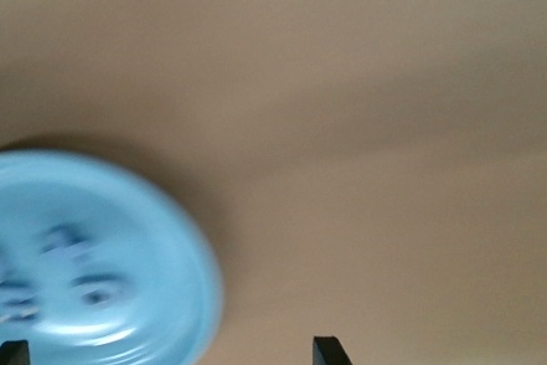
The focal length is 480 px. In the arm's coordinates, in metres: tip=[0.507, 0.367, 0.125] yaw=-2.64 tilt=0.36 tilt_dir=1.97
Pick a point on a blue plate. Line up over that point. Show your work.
Blue plate: at (53, 250)
Where the gripper would land: (190, 172)
Offset right in the picture ≈ -0.086 m
Offset up in the picture ≈ -0.048 m
Picture right, in the arm's axes = (cos(yaw), sin(yaw)) = (cos(-2.64), sin(-2.64)) = (-0.877, -0.481)
Picture up, in the arm's axes = (-sin(yaw), cos(yaw)) = (0.481, -0.877)
Move = offset right * picture right + offset up * picture up = -0.086 * (-0.877, -0.481) + (-0.048) * (0.481, -0.877) = (0.052, 0.083) m
Target = tip + move = (0.507, 0.367) + (0.052, 0.083) = (0.559, 0.450) m
Distance to move = sqrt(0.052^2 + 0.083^2) = 0.098 m
Lined up to begin with (within 0.02 m)? 0.098 >= 0.02, so no
